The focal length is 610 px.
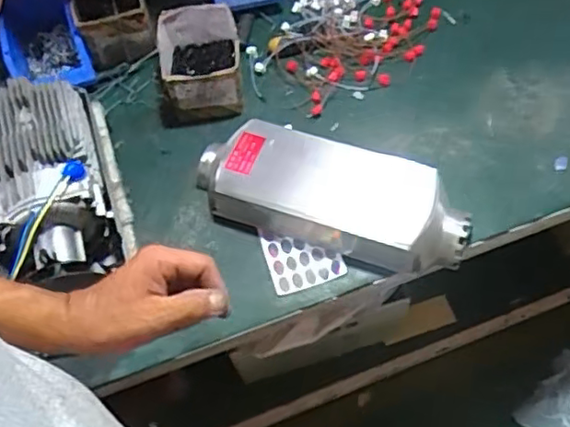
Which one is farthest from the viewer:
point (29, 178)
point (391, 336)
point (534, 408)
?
point (391, 336)

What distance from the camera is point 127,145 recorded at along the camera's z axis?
0.939 metres

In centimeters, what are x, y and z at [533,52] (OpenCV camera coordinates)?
(40.9, -26.4, 96.8)

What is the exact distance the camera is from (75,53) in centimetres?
101.7

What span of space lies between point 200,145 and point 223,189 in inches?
4.61

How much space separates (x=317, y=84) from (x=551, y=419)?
2.801ft

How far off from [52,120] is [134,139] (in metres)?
0.197

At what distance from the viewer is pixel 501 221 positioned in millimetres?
813

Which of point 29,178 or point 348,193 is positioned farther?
point 348,193

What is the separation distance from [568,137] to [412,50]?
284mm

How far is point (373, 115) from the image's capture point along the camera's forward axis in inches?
37.02

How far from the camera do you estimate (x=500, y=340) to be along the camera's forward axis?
143.0 centimetres

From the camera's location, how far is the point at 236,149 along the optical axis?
843mm

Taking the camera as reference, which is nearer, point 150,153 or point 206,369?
point 150,153

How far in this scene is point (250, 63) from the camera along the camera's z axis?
1.000 m

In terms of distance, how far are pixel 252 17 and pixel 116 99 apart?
270 mm

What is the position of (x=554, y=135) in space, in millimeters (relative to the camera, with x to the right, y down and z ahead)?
(405, -117, 885)

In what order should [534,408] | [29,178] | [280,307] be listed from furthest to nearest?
[534,408], [280,307], [29,178]

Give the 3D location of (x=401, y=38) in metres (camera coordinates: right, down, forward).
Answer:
(0.195, -0.292, 0.996)

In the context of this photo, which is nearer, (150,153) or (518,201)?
(518,201)

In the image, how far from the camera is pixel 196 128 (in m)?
0.924

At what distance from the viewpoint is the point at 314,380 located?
1448mm

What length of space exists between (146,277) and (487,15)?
797 millimetres
